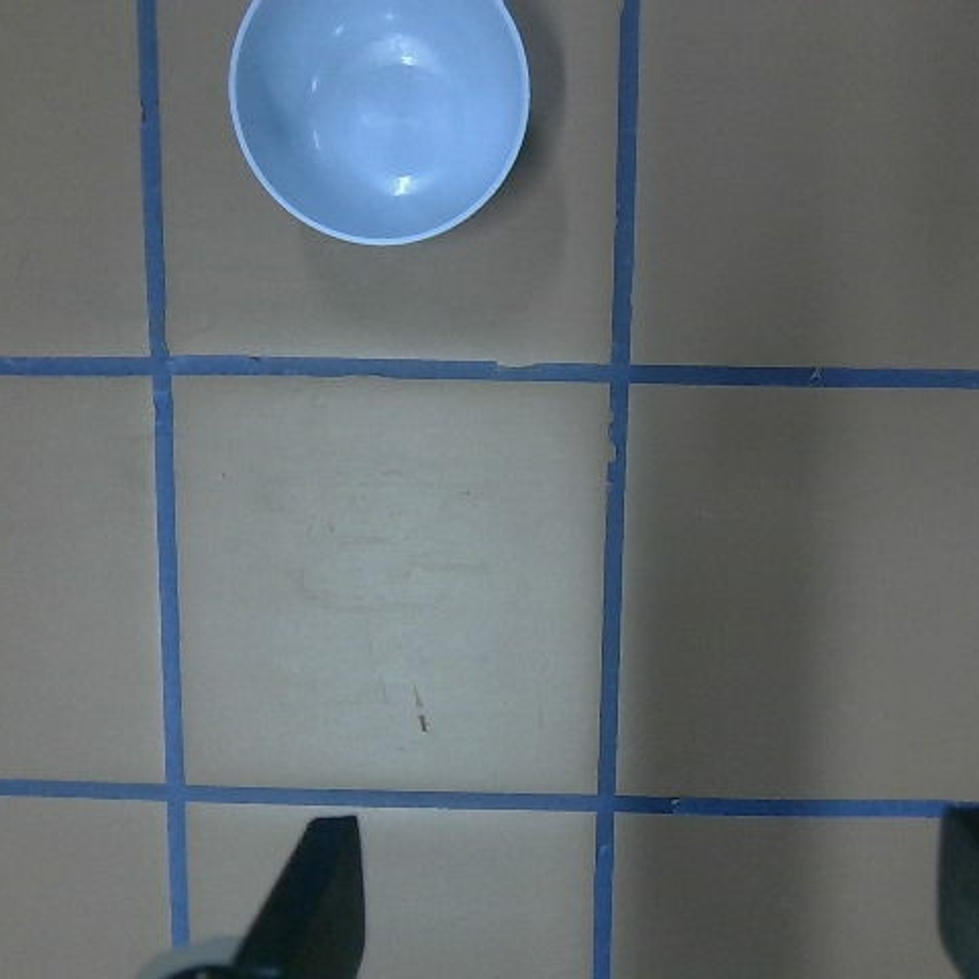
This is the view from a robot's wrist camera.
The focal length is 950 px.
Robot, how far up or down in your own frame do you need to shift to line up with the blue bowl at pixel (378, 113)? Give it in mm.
up by 210
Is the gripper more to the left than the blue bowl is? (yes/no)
No
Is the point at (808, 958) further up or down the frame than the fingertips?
Down
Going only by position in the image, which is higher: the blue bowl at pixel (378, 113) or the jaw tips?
The blue bowl at pixel (378, 113)
